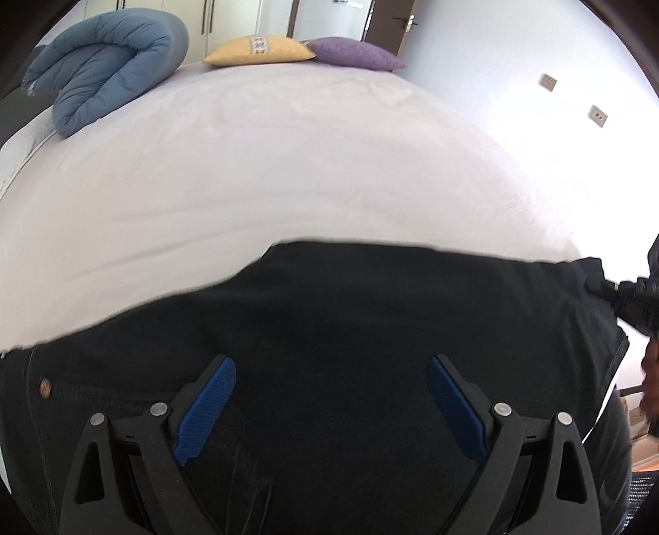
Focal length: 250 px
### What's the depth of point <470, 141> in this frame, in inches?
17.9 inches.

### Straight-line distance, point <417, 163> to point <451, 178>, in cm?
6.1 centimeters.

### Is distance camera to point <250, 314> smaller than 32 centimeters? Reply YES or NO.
YES.

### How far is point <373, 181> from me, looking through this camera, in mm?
307 millimeters.

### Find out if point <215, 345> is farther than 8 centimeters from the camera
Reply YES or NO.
YES.

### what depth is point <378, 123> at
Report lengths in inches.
16.4 inches.

